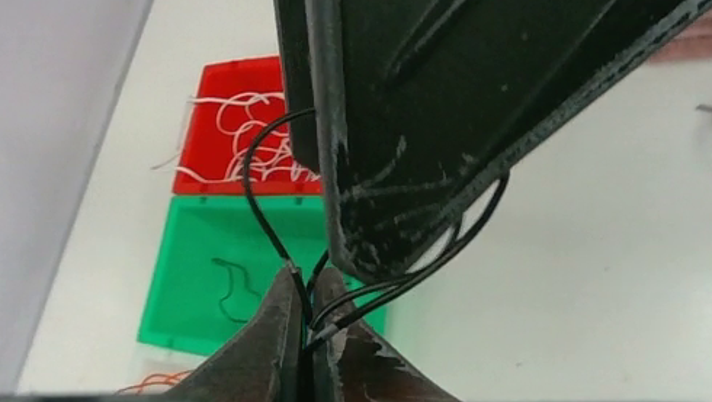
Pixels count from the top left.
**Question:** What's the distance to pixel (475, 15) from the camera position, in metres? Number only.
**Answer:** 0.086

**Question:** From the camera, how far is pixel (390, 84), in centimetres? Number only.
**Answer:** 8.9

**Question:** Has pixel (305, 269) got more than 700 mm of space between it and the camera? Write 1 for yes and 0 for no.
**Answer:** 0

